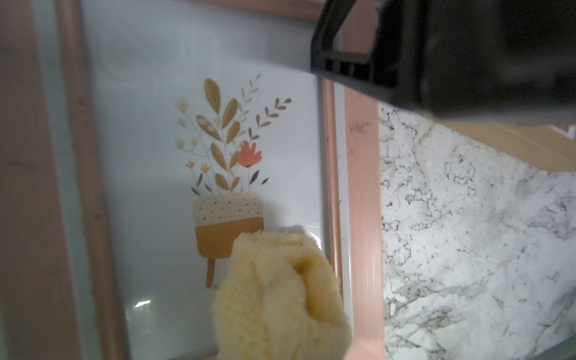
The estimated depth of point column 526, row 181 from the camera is 0.164 m.
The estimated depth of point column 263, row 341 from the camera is 0.058 m.
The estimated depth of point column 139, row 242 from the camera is 0.092 m.
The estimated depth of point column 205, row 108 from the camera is 0.096 m.
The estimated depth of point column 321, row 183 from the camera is 0.112 m.
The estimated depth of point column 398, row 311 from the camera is 0.137 m.
